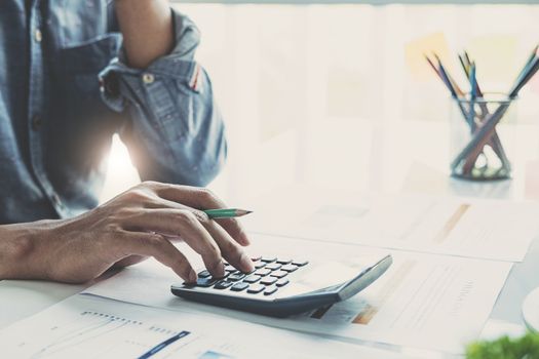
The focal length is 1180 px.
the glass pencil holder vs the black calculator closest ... black calculator
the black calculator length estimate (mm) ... 158
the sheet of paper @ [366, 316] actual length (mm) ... 302
